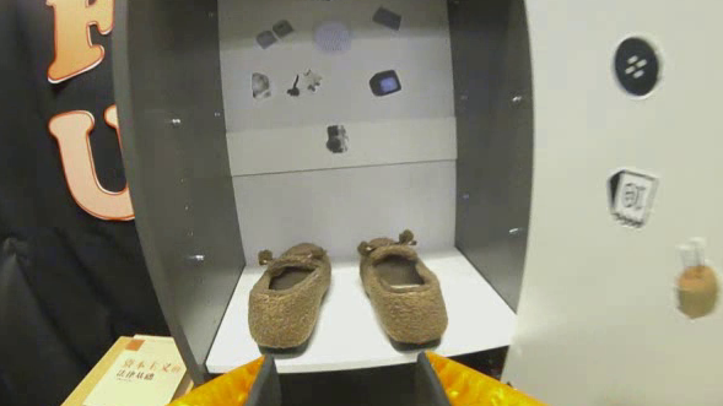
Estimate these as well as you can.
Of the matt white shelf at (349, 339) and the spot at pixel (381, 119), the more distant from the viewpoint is the spot at pixel (381, 119).
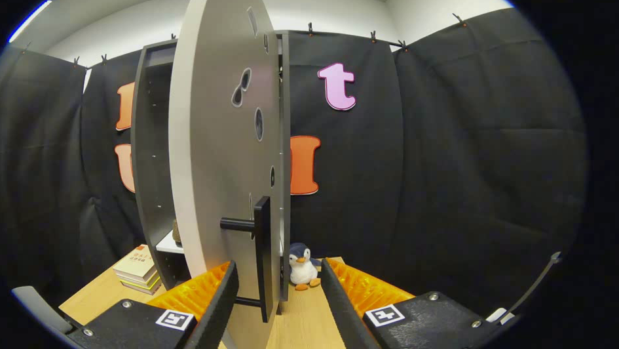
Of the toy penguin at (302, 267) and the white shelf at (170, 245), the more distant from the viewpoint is the toy penguin.
